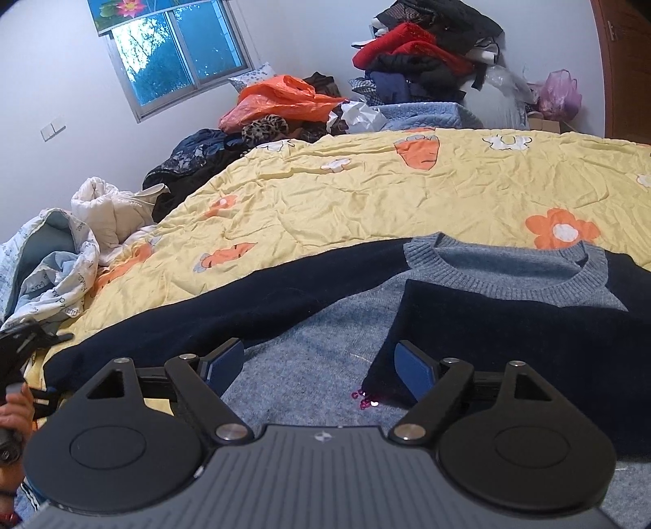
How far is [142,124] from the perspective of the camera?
1.69m

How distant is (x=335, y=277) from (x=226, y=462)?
0.25m

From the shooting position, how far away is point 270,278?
1.054 feet

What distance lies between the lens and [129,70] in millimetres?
1481

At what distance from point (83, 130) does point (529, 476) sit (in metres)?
2.32

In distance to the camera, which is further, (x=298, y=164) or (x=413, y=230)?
(x=298, y=164)

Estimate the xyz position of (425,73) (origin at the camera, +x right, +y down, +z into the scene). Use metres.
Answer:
(0.559, -1.064, 1.299)

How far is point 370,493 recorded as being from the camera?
40mm

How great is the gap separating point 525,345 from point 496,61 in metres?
2.02

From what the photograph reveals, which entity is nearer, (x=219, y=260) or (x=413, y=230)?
(x=413, y=230)

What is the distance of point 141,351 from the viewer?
29.2 cm

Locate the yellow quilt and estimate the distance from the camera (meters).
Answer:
[366, 195], 0.432 meters

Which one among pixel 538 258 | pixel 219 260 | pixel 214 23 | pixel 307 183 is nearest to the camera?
pixel 538 258

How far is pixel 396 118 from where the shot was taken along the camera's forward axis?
0.85m

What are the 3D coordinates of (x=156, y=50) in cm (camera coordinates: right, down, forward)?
(-124.1, -166.9, 156.6)

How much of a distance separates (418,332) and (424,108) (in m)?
0.82

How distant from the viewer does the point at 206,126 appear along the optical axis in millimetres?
2030

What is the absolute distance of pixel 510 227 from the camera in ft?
0.96
